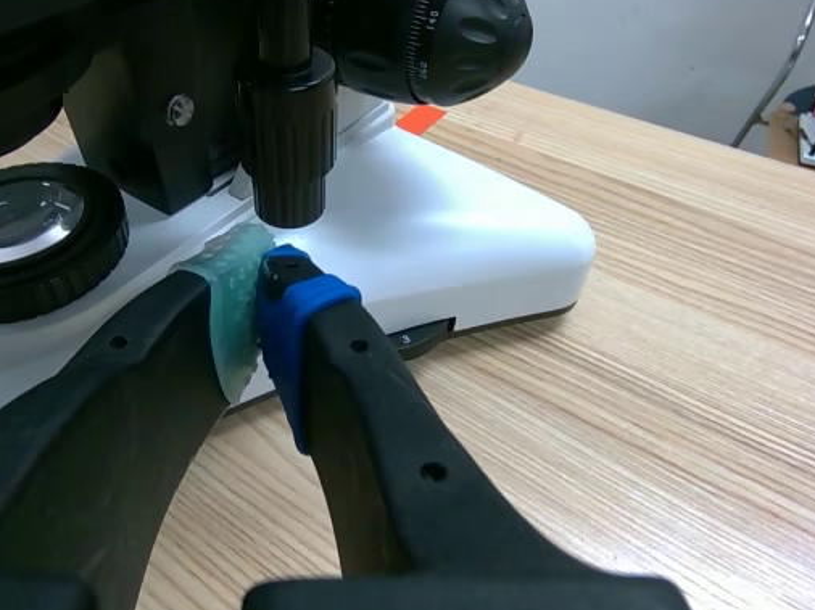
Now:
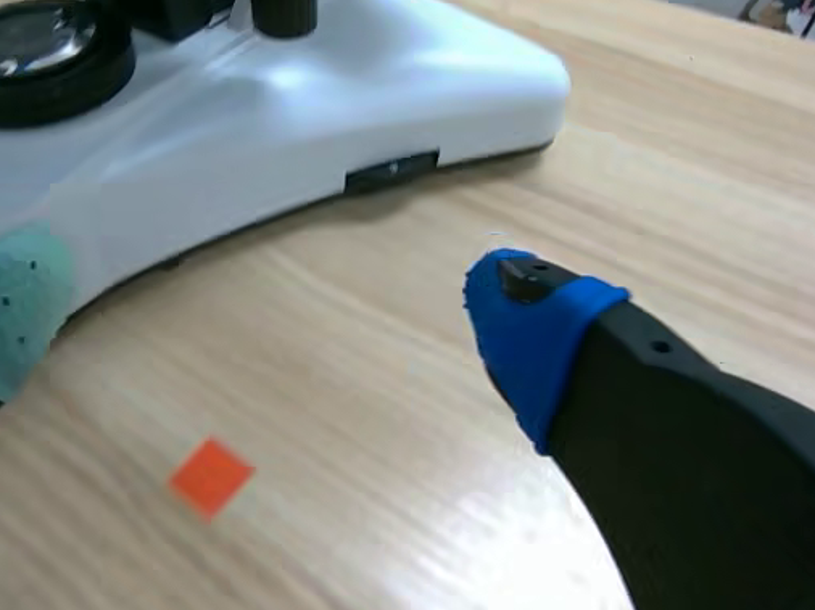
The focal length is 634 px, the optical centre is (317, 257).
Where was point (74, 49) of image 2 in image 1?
[62, 231]
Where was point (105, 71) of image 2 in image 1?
[93, 258]
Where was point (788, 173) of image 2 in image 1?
out of view
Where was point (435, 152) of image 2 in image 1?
[451, 319]
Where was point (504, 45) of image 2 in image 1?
[524, 205]
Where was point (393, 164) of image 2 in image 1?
[406, 334]
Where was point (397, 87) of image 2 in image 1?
[409, 255]
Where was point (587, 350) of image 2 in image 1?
on the gripper
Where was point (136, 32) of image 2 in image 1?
[130, 202]
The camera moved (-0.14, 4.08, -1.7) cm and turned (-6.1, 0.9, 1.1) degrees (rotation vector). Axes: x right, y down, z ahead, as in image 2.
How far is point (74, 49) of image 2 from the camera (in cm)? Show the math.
Same point in image 1: (62, 231)
Lens distortion: small
Without the rotation = (62, 231) rotated by (6.1, -0.9, -1.1) degrees = (47, 168)
Parallax in y = 168 - 49 = 119 px
Pixels from centre = 168 - 257 = -89 px
Depth = (focal length * move down - pixels from centre * move ahead) / parallax = (634 * 4.08 - (-89) * (-1.7)) / 119 = (2586.72 - 151.3) / 119 = 2435.42 / 119 = 20.5 cm
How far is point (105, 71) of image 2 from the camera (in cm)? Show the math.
Same point in image 1: (93, 258)
Lens distortion: small
Without the rotation = (93, 258) rotated by (6.1, -0.9, -1.1) degrees = (80, 195)
Parallax in y = 195 - 71 = 124 px
Pixels from centre = 195 - 257 = -62 px
Depth = (focal length * move down - pixels from centre * move ahead) / parallax = (634 * 4.08 - (-62) * (-1.7)) / 124 = (2586.72 - 105.4) / 124 = 2481.32 / 124 = 20.0 cm
